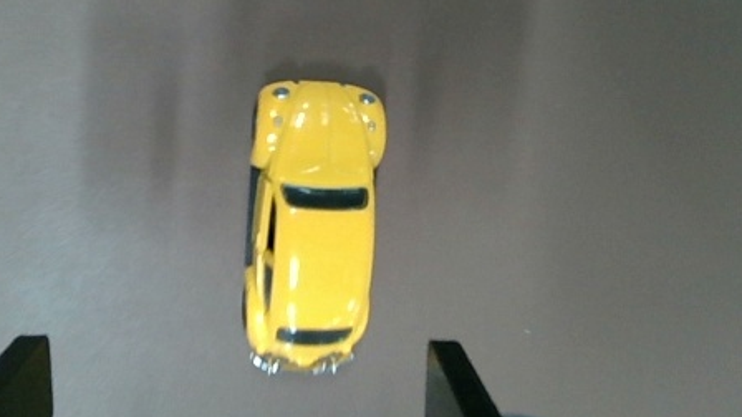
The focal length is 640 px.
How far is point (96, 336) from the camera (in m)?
0.246
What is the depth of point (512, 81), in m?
0.254
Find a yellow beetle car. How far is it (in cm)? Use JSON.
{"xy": [318, 151], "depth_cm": 21.4}
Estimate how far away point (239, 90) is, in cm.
24.2
